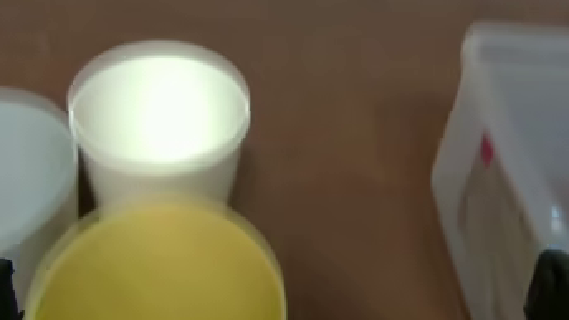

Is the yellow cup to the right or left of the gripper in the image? left
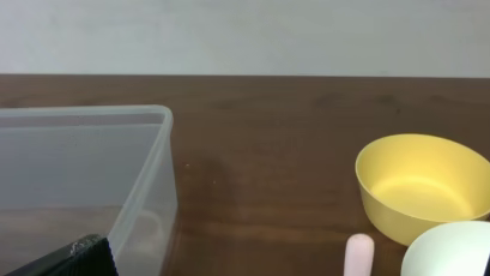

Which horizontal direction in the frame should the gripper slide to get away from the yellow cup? left
